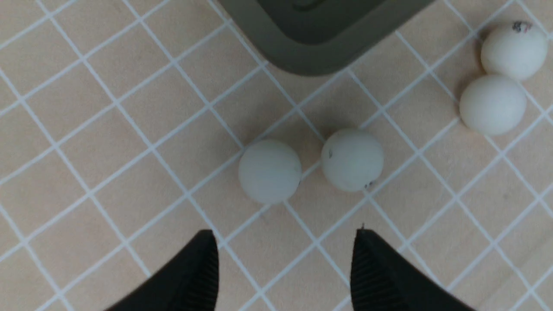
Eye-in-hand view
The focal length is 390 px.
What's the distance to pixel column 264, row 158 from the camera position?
About 0.233 m

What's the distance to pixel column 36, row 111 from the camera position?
About 0.263 m

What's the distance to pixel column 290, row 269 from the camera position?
About 0.257 m

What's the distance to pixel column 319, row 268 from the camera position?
About 0.259 m

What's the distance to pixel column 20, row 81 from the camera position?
About 0.266 m

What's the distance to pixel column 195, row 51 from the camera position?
About 0.281 m

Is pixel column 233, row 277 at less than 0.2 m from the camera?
No

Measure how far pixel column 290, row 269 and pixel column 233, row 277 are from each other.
About 0.037 m

